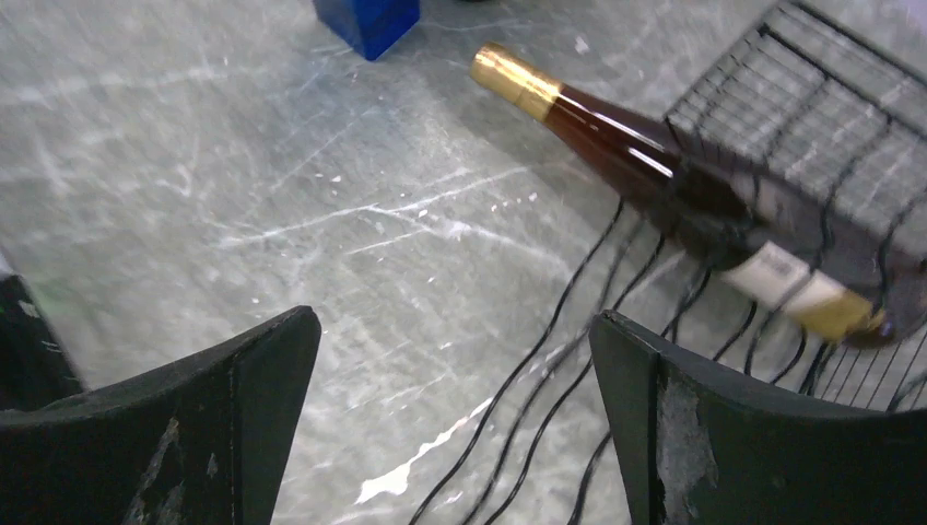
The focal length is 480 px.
Input: Given the bottle, is the gold foil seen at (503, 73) left or right of it in the image?
Output: left
Input: Does the gold foil need to move down or up in the image so that it reaches the bottle?
Output: down
